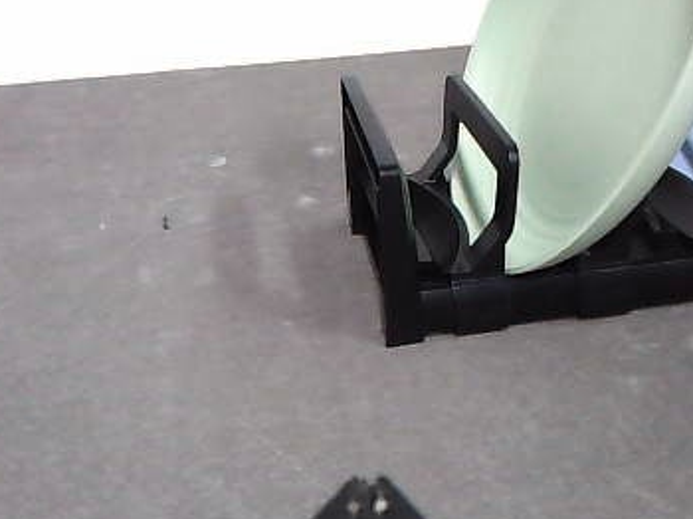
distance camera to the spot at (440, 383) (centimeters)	34.6
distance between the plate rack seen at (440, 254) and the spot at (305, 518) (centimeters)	15.3
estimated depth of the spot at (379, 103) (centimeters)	63.7
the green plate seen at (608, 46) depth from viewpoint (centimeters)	39.3
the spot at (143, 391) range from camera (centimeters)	35.1
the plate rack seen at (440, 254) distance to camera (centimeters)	39.9
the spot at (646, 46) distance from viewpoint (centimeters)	36.3
